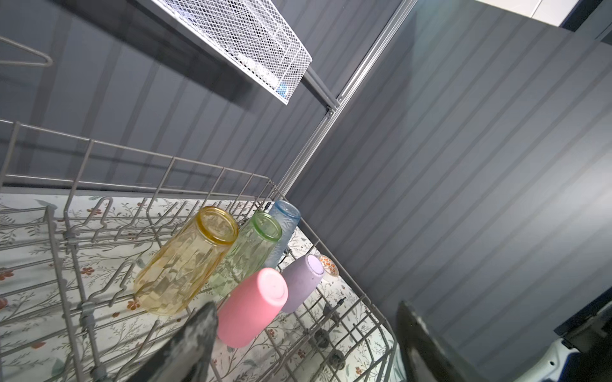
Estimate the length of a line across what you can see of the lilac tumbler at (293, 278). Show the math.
Real size ≈ 7.0 cm
Edge pixels: (283, 269), (310, 293)
Size in the image = sqrt((310 - 283)^2 + (293 - 269)^2) = 36 px
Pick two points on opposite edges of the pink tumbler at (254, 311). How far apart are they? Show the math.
Real size ≈ 7.0 cm
Edge pixels: (233, 289), (267, 325)
Size in the image = sqrt((267 - 233)^2 + (325 - 289)^2) = 50 px
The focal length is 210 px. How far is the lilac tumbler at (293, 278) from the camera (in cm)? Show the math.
Distance = focal length * real size / size in the image = 210 * 7.0 / 36 = 40.8 cm
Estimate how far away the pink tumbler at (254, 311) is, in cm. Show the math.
Distance = focal length * real size / size in the image = 210 * 7.0 / 50 = 29.4 cm
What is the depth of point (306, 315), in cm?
52.9
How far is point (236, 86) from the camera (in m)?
0.528
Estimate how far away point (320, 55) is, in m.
0.653
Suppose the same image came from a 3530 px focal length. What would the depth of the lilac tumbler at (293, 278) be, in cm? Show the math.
Distance = focal length * real size / size in the image = 3530 * 7.0 / 36 = 686.4 cm
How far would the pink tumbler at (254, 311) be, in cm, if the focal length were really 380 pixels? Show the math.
Distance = focal length * real size / size in the image = 380 * 7.0 / 50 = 53.2 cm
